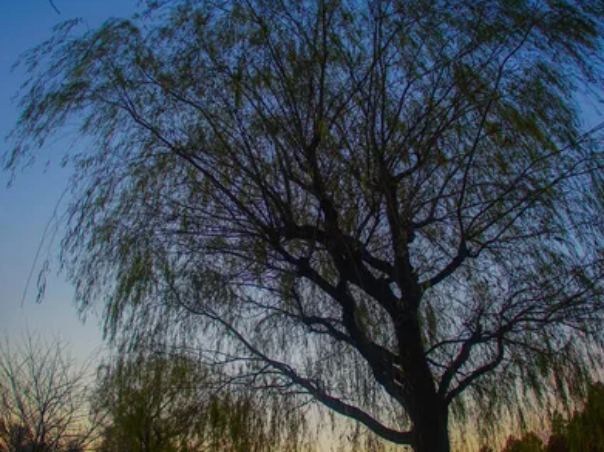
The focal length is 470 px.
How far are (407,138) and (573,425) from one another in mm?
3461

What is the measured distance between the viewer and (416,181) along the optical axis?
13.9 feet

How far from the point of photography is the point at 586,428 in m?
4.86

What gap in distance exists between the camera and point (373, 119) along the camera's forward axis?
392 cm

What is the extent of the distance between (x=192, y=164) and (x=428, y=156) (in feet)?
7.05

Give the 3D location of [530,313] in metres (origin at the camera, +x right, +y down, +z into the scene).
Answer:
(2.09, 0.80, 4.32)

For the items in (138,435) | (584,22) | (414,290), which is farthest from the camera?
(138,435)

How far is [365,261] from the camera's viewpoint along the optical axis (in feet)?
15.1

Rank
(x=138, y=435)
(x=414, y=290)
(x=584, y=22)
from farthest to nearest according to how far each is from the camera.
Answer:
(x=138, y=435), (x=414, y=290), (x=584, y=22)

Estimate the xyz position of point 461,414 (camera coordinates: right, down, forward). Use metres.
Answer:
(1.74, 2.06, 5.18)

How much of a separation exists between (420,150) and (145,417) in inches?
156

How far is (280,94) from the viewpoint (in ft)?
13.7

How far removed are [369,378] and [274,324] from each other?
44.6 inches

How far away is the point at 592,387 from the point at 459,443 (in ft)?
4.69

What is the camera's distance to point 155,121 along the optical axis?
4296 millimetres

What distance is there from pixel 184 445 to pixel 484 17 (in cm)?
488

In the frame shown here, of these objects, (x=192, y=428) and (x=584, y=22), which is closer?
(x=584, y=22)

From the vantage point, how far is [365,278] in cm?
459

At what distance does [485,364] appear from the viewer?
4692mm

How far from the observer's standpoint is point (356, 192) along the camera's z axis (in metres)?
4.11

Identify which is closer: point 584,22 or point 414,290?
point 584,22

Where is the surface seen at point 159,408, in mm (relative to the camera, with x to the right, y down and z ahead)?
(-1473, 1886, 4880)

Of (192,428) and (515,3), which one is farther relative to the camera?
(192,428)
